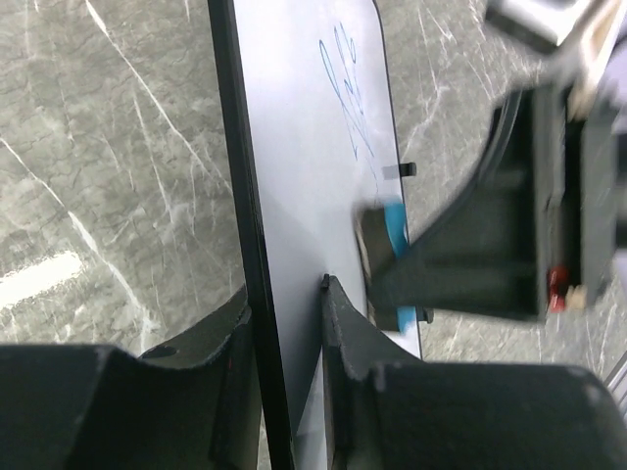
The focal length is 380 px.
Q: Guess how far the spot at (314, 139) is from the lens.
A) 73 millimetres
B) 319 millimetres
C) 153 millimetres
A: C
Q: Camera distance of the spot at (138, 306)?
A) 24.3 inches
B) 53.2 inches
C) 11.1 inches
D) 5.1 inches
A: C
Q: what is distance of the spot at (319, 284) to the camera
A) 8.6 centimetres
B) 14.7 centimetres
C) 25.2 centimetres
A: B
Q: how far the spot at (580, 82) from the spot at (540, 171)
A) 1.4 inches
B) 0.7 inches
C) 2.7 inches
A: A
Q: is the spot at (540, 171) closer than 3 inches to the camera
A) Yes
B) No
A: B
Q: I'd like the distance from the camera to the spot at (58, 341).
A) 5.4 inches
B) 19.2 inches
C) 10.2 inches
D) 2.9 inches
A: C
